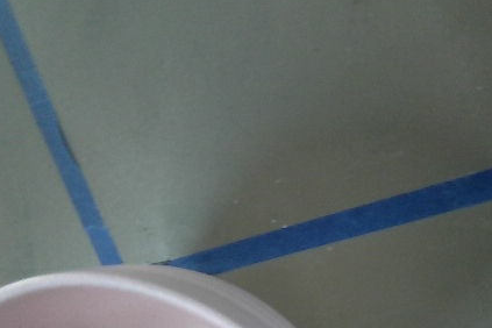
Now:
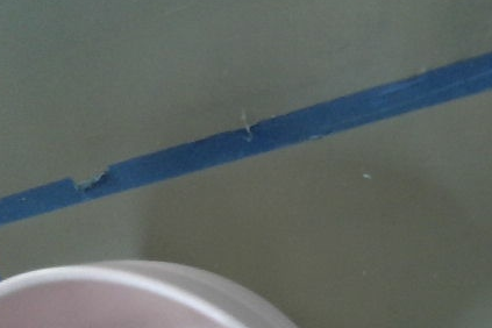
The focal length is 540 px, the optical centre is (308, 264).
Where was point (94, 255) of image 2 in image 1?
out of view
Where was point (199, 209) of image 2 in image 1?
out of view
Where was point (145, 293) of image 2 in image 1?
moved
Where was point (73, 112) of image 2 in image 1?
out of view
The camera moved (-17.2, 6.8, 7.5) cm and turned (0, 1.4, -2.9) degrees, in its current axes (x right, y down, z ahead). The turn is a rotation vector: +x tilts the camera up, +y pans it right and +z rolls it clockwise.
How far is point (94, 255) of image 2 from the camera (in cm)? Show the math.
Same point in image 1: out of view, so can't triangulate
Depth by eye ~ 20.2 cm
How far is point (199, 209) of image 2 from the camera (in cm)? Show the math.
Same point in image 1: out of view, so can't triangulate
Depth by eye ~ 18.6 cm
